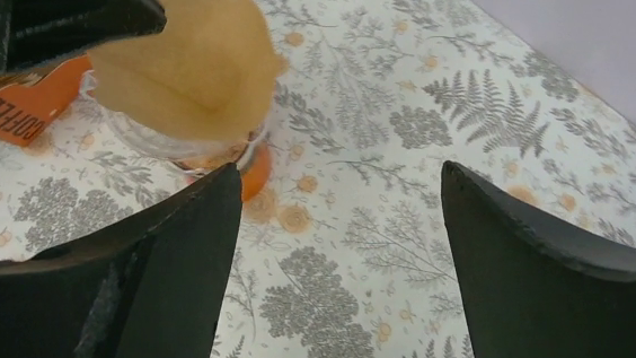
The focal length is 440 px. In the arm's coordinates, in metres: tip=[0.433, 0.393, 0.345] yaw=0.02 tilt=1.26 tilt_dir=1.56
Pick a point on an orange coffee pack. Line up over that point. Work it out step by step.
Orange coffee pack: at (24, 111)
Where the gripper would land: (310, 257)
Offset right in the image: about -0.268 m
Offset up in the image: about 0.120 m
Image right, in the arm's axes = (cos(yaw), sin(yaw)) = (cos(0.02), sin(0.02)) = (1.000, 0.020)
Image up, in the arm's axes = (-sin(yaw), cos(yaw)) = (-0.020, 1.000)
Move = offset right * image right + offset up * image up = -0.268 * (1.000, 0.020) + 0.120 * (-0.020, 1.000) = (-0.270, 0.115) m
New position = tip + move = (0.433, 0.393) + (-0.270, 0.115) = (0.163, 0.508) m
Length of the move = sqrt((-0.270)^2 + 0.115^2) = 0.293 m
Lined up before moving (within 0.02 m)? 0.293 >= 0.02, so no
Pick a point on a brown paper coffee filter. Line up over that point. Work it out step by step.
Brown paper coffee filter: at (187, 62)
Where the gripper would land: (310, 257)
Offset right in the image: about -0.087 m
Offset up in the image: about 0.102 m
Image right, in the arm's axes = (cos(yaw), sin(yaw)) = (cos(0.02), sin(0.02)) = (1.000, 0.020)
Image up, in the arm's axes = (-sin(yaw), cos(yaw)) = (-0.020, 1.000)
Move = offset right * image right + offset up * image up = -0.087 * (1.000, 0.020) + 0.102 * (-0.020, 1.000) = (-0.089, 0.100) m
New position = tip + move = (0.433, 0.393) + (-0.089, 0.100) = (0.344, 0.493) m
Length of the move = sqrt((-0.089)^2 + 0.100^2) = 0.134 m
Lined up before moving (within 0.02 m)? 0.134 >= 0.02, so no
